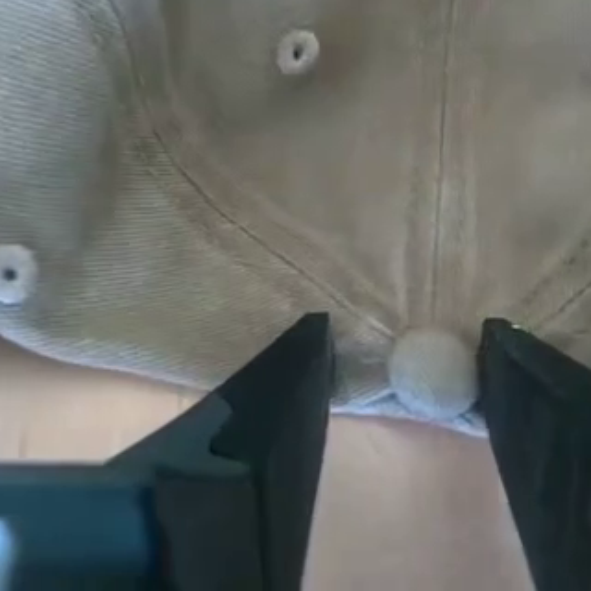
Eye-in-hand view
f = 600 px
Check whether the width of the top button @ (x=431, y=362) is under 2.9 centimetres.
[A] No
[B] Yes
B
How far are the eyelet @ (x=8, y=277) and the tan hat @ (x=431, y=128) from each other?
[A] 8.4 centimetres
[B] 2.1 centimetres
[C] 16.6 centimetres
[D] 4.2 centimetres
A
